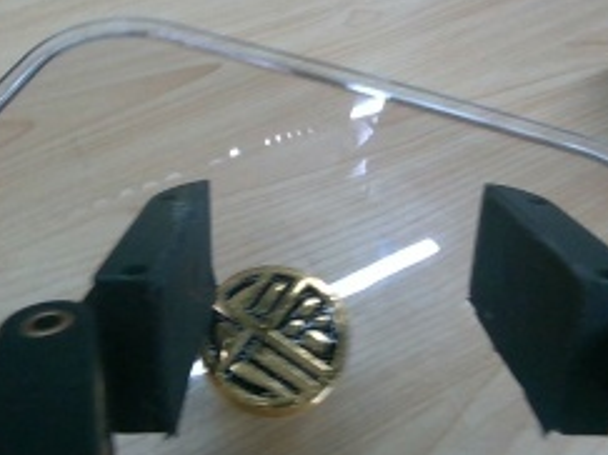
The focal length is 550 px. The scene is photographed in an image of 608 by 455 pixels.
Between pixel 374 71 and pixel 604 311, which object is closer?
pixel 604 311

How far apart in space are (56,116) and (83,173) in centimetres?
3.0

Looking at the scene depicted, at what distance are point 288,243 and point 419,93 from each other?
9.0 centimetres

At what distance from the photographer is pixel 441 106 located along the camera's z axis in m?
0.213

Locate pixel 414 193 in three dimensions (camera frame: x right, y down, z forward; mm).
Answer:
(38, -12, 187)

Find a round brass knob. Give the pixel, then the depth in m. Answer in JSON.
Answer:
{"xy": [273, 341], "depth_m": 0.116}

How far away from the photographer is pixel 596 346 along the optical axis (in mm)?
76

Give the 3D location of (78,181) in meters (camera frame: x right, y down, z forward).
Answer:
(-0.074, -0.015, 0.175)

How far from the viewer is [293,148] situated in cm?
19.3

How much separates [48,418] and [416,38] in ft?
0.732

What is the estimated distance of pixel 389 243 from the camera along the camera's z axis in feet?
0.572

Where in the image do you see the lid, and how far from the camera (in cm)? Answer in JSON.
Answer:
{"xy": [141, 133], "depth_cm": 19.0}

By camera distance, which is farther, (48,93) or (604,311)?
(48,93)

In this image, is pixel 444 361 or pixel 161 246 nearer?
pixel 161 246

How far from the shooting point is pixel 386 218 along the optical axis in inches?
7.07

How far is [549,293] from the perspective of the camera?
8.2 cm

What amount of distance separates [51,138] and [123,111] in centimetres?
2.7

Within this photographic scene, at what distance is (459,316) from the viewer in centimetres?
16.2

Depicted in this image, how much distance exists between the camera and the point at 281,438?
0.452ft
